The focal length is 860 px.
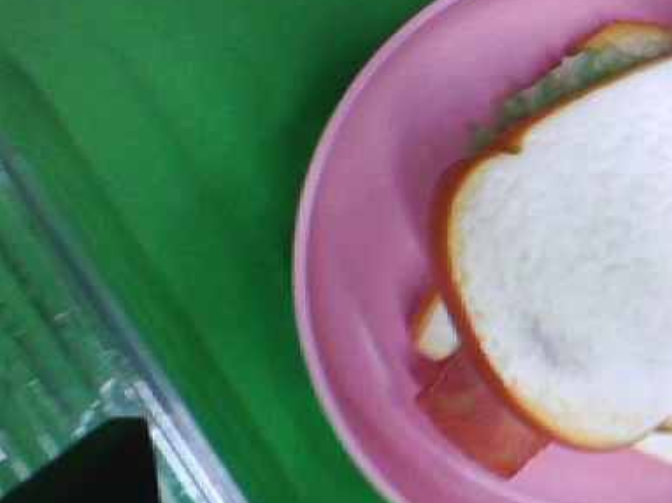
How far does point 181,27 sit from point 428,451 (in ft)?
0.532

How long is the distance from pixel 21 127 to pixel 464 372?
163 mm

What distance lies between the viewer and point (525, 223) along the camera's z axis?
0.790 ft

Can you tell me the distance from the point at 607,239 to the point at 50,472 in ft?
0.588

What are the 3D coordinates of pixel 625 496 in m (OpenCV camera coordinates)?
(0.099, 0.084, 0.291)

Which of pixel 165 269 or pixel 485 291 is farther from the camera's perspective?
pixel 165 269

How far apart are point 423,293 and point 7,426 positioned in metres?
0.141

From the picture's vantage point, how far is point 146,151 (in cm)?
29.4

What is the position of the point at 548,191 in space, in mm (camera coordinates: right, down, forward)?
(60, -17, 241)

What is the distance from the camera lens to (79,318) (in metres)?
0.293

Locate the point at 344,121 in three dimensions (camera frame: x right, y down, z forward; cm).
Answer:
(0.3, -3.9, 26.3)

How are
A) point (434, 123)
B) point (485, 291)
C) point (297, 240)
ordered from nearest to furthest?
point (485, 291) → point (297, 240) → point (434, 123)

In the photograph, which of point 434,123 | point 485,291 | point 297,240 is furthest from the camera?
point 434,123

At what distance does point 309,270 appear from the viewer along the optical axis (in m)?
0.268

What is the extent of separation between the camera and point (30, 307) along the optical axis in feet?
0.961

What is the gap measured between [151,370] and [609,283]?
0.151 meters

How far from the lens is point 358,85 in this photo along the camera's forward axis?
261 mm

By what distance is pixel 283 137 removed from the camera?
29.5 cm

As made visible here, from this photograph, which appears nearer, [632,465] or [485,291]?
[485,291]

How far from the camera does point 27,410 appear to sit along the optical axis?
0.962 ft

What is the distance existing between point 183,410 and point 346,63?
128mm

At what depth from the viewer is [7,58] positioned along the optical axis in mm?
292

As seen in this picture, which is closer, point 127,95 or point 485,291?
point 485,291
